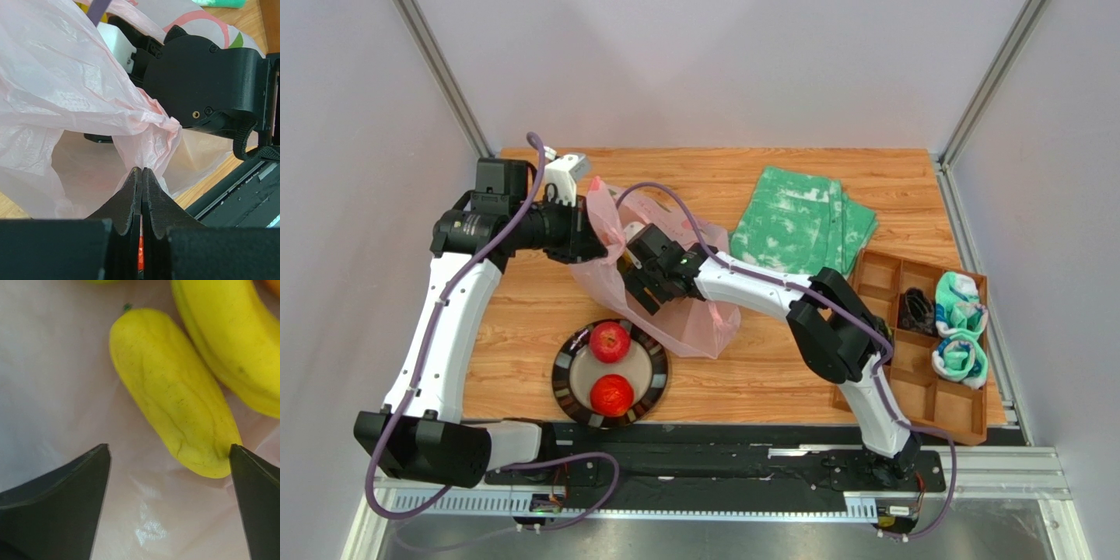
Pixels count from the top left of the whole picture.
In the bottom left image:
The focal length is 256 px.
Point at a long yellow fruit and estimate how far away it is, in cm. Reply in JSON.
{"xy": [177, 393], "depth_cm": 14.0}
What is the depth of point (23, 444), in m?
0.178
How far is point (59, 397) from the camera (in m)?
0.174
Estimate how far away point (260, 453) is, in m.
0.205
